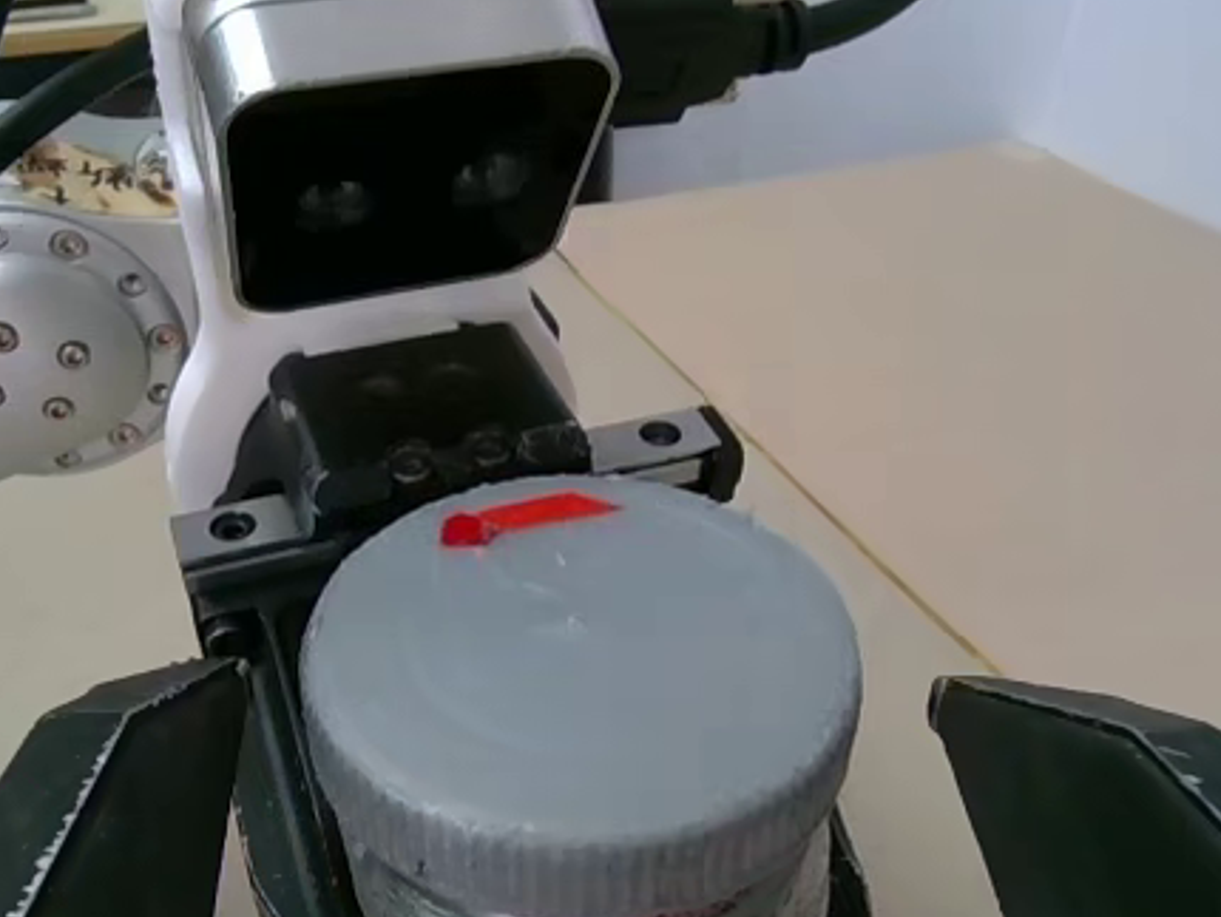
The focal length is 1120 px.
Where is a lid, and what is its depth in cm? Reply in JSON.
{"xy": [583, 719], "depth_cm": 8.9}
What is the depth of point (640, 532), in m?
0.109
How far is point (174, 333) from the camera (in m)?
0.212
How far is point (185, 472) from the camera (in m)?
0.172
